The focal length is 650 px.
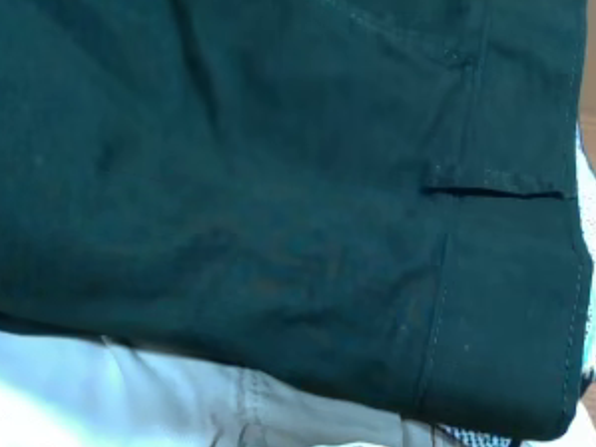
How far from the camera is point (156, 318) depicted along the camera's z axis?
149 mm

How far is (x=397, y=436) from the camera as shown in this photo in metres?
0.152

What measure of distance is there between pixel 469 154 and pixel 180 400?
0.372ft

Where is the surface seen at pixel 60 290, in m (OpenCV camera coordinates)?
(-0.051, 0.015, 0.155)

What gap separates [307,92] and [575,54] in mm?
100

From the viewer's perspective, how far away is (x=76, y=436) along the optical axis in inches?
6.67

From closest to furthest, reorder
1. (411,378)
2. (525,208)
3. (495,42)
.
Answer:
1. (411,378)
2. (525,208)
3. (495,42)

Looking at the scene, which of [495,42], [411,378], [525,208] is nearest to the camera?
[411,378]

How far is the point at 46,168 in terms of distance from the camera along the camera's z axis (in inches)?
6.74

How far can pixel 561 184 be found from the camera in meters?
0.194

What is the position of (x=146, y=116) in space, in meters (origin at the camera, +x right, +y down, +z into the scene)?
(-0.043, -0.031, 0.206)

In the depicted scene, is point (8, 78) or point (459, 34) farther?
point (459, 34)

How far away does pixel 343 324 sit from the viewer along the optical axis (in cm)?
14.5

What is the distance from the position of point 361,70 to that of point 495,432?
0.135 meters

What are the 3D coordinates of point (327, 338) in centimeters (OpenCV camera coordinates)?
(0.7, 2.5, 14.4)

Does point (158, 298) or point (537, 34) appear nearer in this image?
point (158, 298)

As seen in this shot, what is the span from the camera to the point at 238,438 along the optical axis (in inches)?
6.44

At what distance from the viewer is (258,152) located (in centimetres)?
21.0

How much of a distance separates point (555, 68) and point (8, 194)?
17.6 cm

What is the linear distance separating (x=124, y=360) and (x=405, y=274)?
0.230ft

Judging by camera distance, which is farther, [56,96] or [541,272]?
[56,96]

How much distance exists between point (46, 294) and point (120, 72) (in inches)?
3.51

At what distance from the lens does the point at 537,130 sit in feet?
0.686
